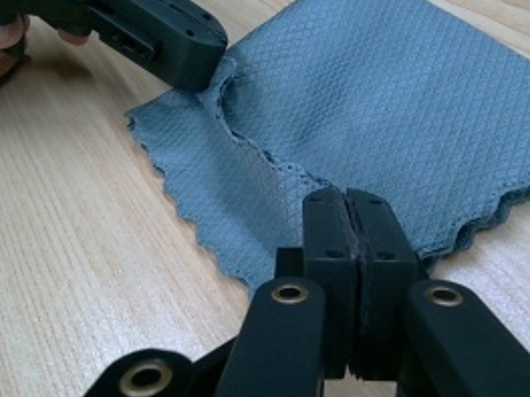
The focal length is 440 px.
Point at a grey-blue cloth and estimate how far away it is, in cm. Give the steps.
Pixel: (367, 95)
Endpoints: (203, 243), (499, 44)
Size in the image = sqrt((499 - 203)**2 + (243 - 44)**2) = 357 px
Actual size ~ 12.0 cm
Distance from the camera = focal length * actual size / size in the image = 440 * 12.0 / 357 = 14.8 cm
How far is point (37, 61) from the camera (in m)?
0.21
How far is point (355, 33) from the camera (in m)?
0.16
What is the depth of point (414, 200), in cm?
11.6
